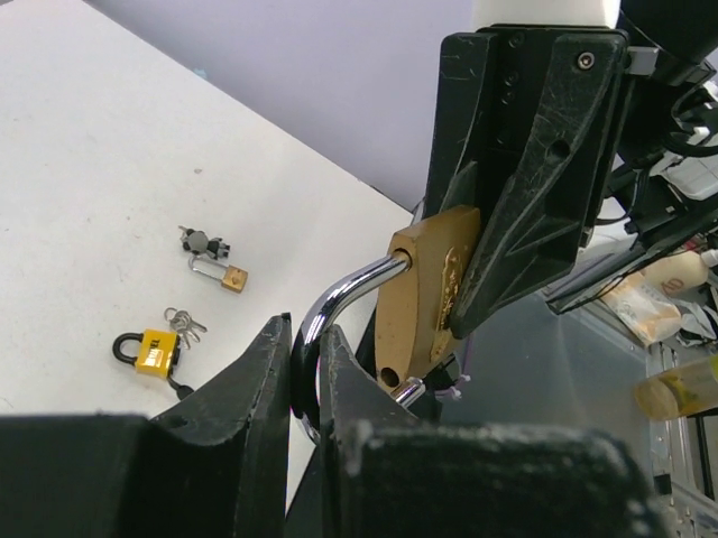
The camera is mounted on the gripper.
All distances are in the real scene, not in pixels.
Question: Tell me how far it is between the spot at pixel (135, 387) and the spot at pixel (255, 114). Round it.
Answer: 49 centimetres

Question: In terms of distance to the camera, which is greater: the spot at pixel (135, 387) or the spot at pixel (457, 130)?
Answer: The spot at pixel (135, 387)

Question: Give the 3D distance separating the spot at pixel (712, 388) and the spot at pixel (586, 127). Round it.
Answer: 77 centimetres

